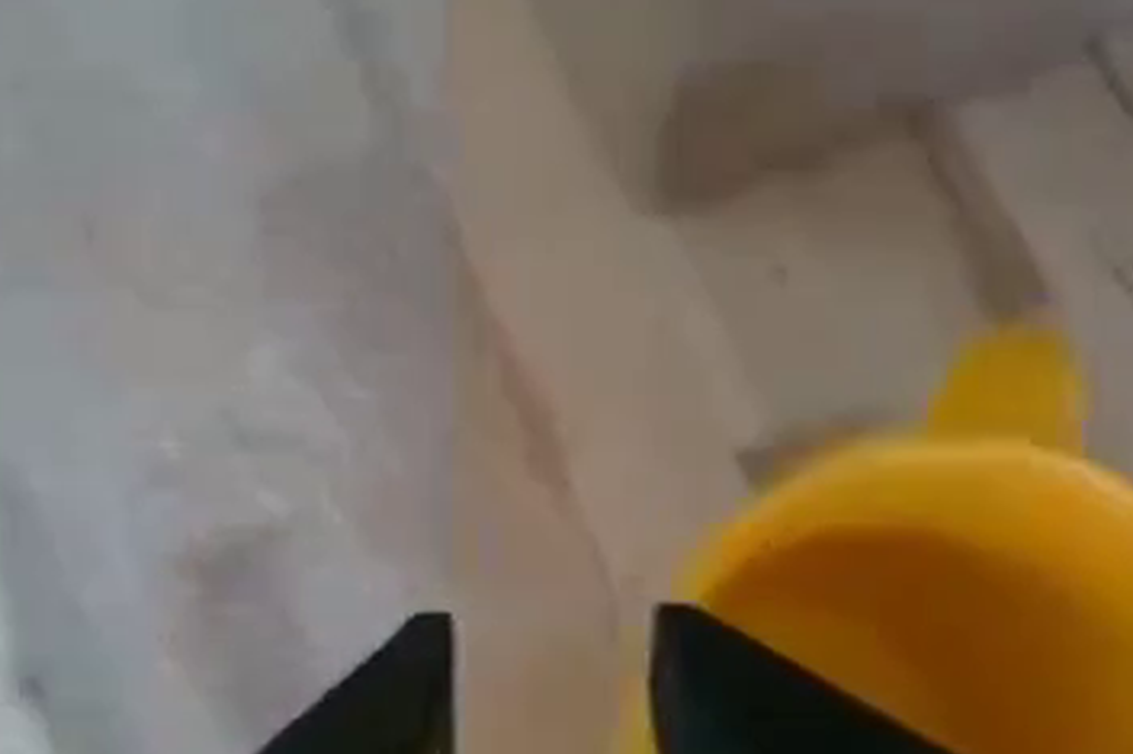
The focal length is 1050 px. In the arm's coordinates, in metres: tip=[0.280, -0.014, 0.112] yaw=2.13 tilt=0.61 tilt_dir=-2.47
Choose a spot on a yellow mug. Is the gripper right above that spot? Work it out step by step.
Yellow mug: pixel (954, 566)
Going straight down, the gripper lands at: (559, 709)
Error right in the image ≈ 0.064 m
Error up in the image ≈ 0.020 m
Image right, in the arm's axes = (cos(yaw), sin(yaw)) = (cos(2.13), sin(2.13)) = (-0.531, 0.848)
Image up, in the arm's axes = (-sin(yaw), cos(yaw)) = (-0.848, -0.531)
Move = error right × image right + error up × image up = 0.064 × (-0.531, 0.848) + 0.020 × (-0.848, -0.531) = (-0.051, 0.044) m
Goal = tip + move = (0.280, -0.014) + (-0.051, 0.044) = (0.229, 0.030) m
Length of the move = √((-0.051)² + 0.044²) = 0.067 m
Lined up (within 0.02 m)? 0.067 ≥ 0.02, so no
